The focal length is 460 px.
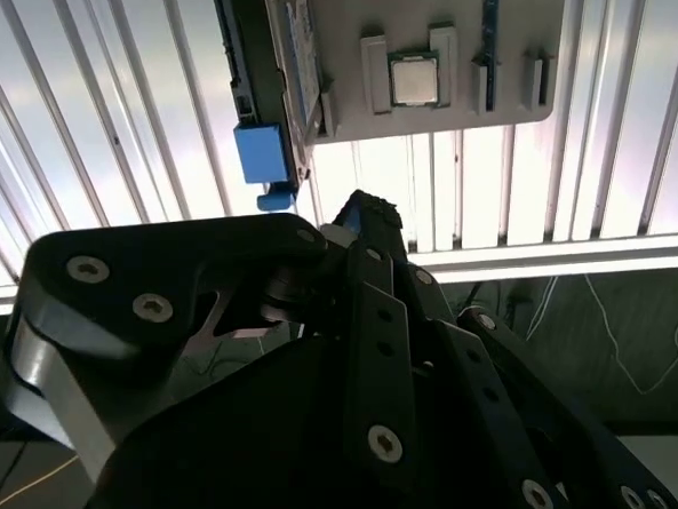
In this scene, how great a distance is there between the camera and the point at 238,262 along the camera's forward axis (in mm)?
95

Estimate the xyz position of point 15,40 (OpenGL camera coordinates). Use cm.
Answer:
(-24.3, 16.1, -33.5)

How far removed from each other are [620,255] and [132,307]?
17.34 inches

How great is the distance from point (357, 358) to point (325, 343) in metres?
0.012

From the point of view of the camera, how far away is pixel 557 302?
1.448 metres

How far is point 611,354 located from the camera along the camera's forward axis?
155.5 centimetres

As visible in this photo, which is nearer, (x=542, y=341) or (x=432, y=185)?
(x=432, y=185)

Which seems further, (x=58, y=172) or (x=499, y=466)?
(x=58, y=172)

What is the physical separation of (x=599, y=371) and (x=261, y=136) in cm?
176.1

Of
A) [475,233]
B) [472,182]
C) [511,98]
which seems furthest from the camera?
[475,233]

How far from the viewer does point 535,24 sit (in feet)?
0.993

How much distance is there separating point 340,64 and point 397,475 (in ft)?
1.017

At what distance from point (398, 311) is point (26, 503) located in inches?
90.70

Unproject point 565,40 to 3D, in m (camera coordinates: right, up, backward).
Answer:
(0.160, 0.152, -0.315)

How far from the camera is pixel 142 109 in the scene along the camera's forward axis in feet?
1.179

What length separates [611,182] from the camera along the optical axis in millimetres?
369

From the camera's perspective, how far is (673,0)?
298 mm

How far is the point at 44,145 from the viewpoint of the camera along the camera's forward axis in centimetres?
38.0

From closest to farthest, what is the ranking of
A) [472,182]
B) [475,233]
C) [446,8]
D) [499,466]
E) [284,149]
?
1. [499,466]
2. [284,149]
3. [446,8]
4. [472,182]
5. [475,233]

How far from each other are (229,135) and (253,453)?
1.108 ft

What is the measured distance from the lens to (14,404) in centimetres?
8.2

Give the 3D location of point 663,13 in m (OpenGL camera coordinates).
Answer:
(0.222, 0.165, -0.302)

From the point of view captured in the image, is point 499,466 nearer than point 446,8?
Yes
